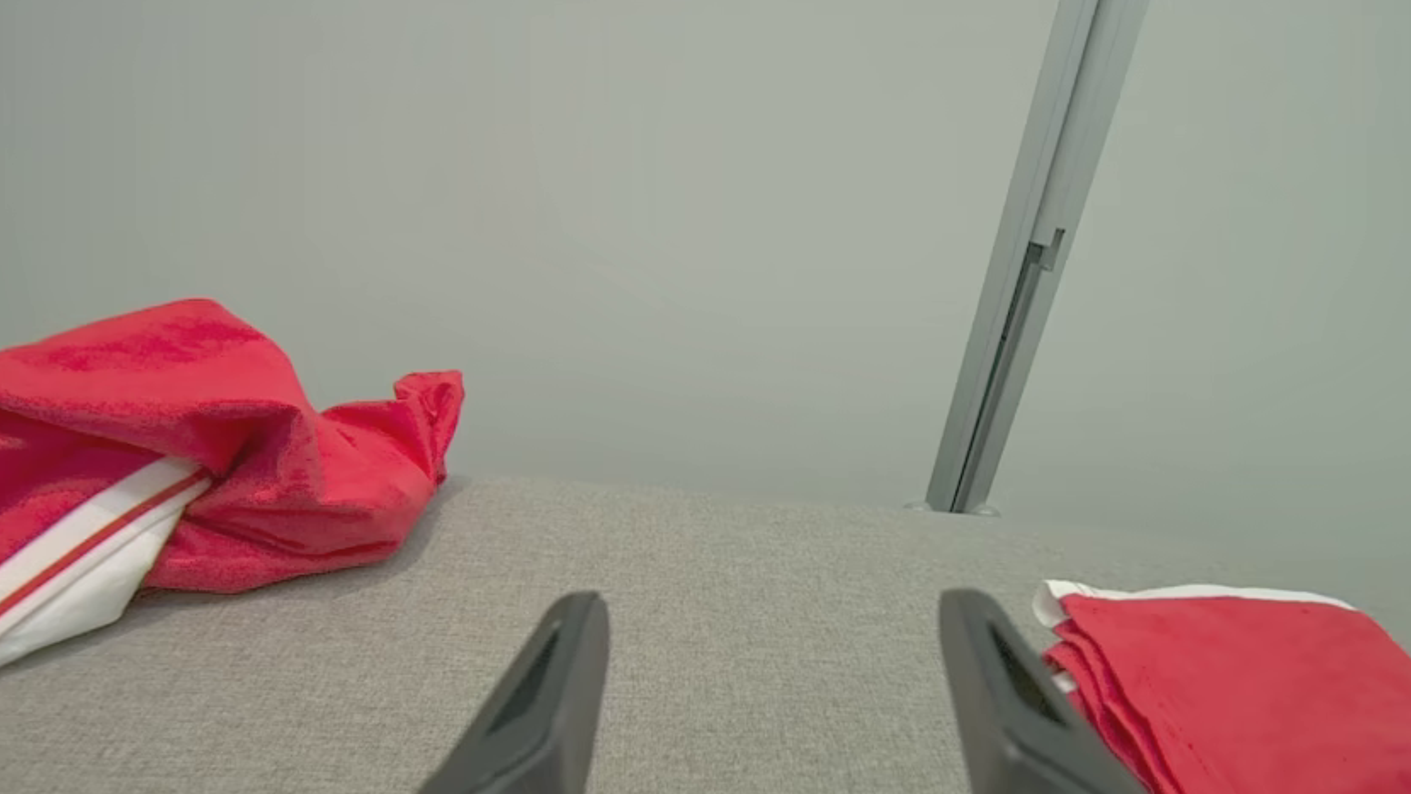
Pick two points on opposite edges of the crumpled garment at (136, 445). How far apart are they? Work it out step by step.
Actual size ≈ 9.5 cm
Endpoints: (102, 322), (177, 589)
Size in the image = √((177 − 102)² + (589 − 322)²) = 277 px
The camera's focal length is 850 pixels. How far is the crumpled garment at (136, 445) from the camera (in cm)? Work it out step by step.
Depth = focal length × actual size ÷ size in the image = 850 × 9.5 ÷ 277 = 29.2 cm
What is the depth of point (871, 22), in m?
0.61
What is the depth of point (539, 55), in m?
0.59
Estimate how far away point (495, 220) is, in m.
0.64
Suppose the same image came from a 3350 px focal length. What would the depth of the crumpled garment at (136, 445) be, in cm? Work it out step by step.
Depth = focal length × actual size ÷ size in the image = 3350 × 9.5 ÷ 277 = 114.9 cm
